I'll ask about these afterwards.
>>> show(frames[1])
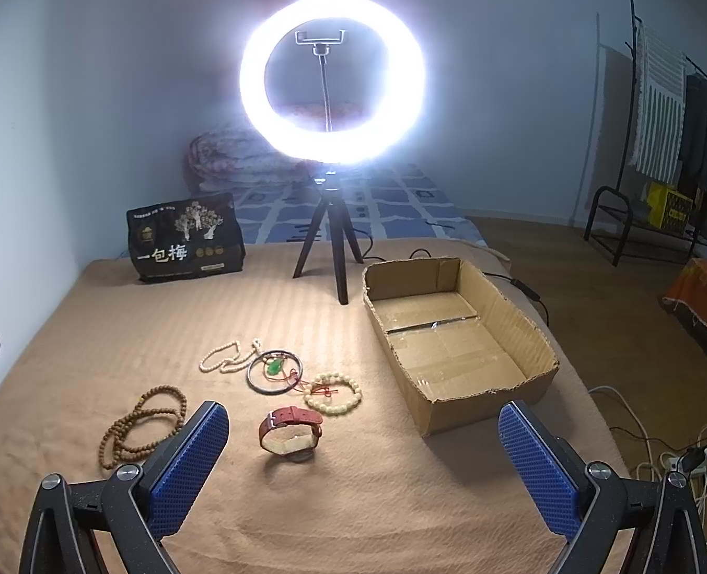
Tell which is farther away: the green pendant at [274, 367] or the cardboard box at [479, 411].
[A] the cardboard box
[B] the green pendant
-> [B]
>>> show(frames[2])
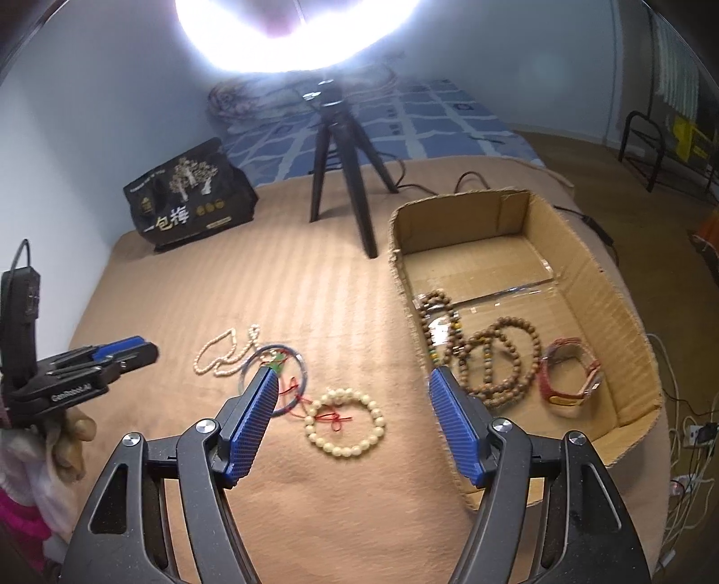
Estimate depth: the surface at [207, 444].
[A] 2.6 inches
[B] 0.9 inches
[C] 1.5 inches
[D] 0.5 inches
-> [A]
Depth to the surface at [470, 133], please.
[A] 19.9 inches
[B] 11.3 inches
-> [A]
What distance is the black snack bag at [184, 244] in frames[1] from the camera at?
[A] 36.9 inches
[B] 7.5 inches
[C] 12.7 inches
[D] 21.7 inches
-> [D]
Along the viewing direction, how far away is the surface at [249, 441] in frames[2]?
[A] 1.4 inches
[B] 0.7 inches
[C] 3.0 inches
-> [C]
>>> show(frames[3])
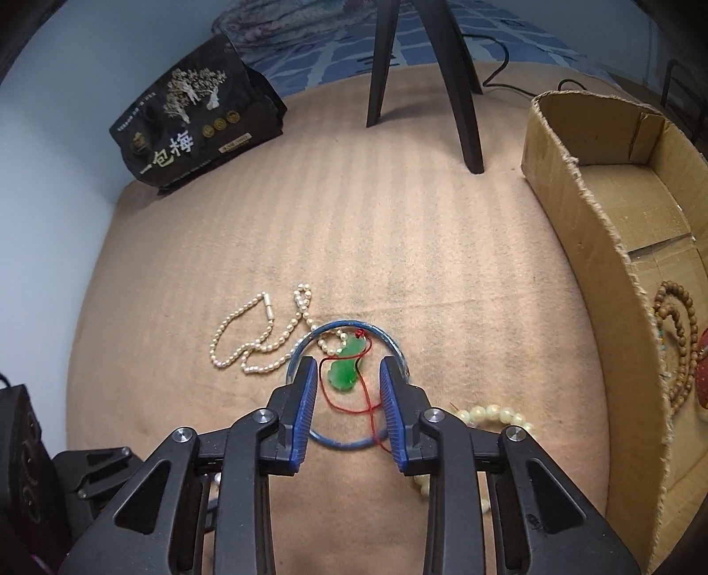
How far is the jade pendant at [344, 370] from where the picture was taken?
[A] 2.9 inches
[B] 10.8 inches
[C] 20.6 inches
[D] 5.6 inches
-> [D]
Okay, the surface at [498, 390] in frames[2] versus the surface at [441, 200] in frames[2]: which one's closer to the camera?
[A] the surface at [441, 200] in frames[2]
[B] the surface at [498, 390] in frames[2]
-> [B]
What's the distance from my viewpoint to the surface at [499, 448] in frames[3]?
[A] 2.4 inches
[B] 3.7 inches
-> [A]
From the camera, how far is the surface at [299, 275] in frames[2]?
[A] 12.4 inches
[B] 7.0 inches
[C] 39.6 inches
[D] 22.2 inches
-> [A]
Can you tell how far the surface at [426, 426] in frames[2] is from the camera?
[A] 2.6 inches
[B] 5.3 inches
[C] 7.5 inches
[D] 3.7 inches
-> [C]
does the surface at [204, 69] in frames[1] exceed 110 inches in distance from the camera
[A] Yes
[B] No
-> [B]
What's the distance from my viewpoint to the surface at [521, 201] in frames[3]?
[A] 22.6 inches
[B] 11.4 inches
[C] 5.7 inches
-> [C]
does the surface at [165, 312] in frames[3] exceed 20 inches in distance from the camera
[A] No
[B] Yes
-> [A]
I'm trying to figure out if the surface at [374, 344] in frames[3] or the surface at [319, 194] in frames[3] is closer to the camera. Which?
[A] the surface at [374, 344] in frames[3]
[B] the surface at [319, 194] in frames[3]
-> [A]
